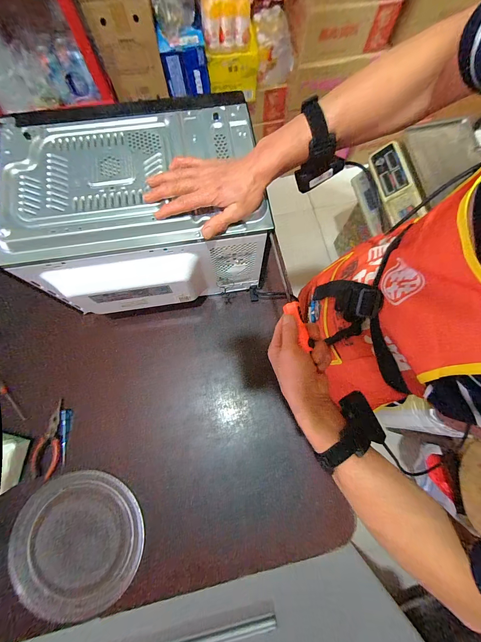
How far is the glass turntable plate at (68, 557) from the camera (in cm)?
53.3
